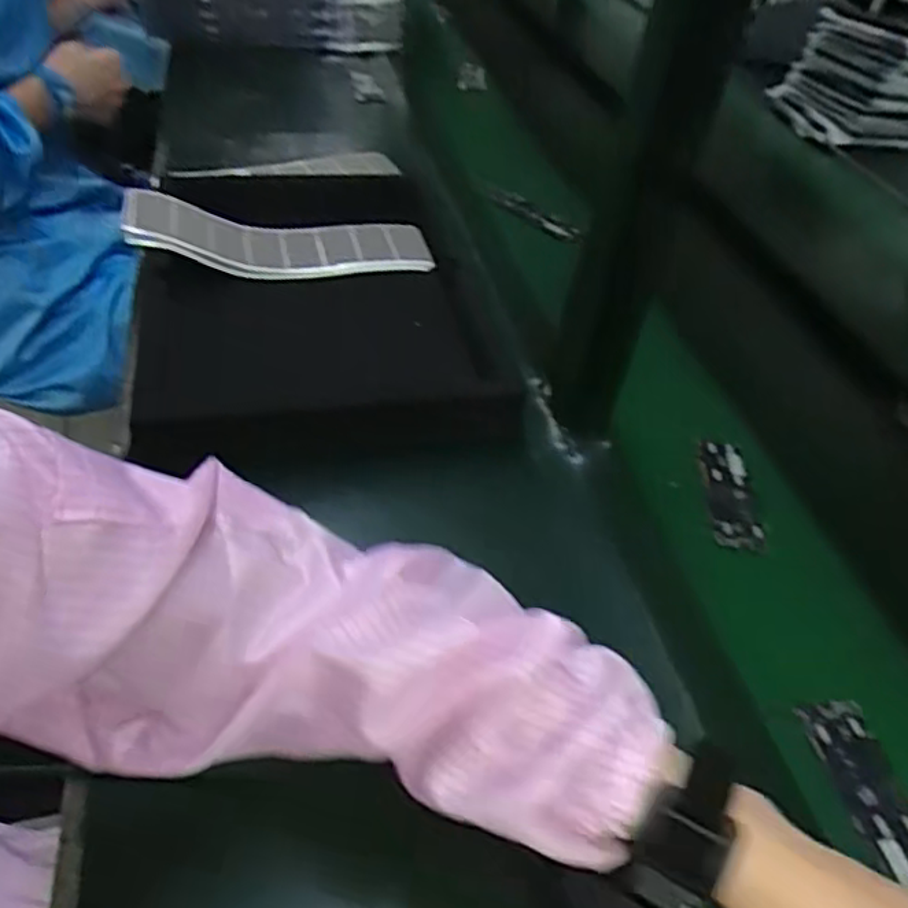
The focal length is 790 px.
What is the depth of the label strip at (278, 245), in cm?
78.4
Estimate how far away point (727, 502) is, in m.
0.626
